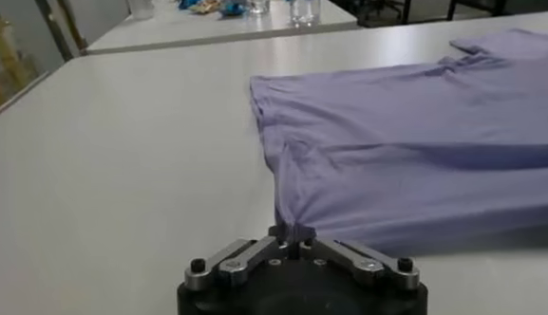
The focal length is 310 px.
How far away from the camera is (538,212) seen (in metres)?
0.245

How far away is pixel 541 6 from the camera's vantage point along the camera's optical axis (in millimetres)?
2118

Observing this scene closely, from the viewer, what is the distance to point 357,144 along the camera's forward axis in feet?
0.958

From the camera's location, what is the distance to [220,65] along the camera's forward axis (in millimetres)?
508

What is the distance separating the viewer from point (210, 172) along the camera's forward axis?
0.960ft

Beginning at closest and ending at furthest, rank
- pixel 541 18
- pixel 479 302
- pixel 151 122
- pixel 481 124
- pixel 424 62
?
pixel 479 302 → pixel 481 124 → pixel 151 122 → pixel 424 62 → pixel 541 18

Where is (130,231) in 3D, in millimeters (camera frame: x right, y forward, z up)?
(-111, 242, -58)

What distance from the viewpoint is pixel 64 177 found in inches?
11.90

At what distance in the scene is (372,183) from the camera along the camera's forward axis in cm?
27.2

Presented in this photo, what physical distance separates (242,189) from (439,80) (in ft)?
0.986

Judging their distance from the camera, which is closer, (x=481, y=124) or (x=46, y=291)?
(x=46, y=291)

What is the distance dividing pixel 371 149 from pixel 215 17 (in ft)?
2.159

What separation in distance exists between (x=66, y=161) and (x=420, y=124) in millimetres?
370

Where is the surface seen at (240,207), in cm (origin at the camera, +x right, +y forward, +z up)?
(-2.7, 25.3, -4.0)

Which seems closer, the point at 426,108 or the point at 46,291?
the point at 46,291

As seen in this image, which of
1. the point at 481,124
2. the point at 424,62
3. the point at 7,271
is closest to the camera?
the point at 7,271

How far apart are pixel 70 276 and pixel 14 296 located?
0.034 metres

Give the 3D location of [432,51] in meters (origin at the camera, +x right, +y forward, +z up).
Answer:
(0.251, 0.488, 0.168)

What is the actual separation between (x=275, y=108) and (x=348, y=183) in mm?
135

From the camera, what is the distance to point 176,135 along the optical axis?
34.9 cm

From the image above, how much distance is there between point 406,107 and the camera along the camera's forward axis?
0.348 metres

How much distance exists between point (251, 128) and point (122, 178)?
0.460 ft

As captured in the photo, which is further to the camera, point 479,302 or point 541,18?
point 541,18
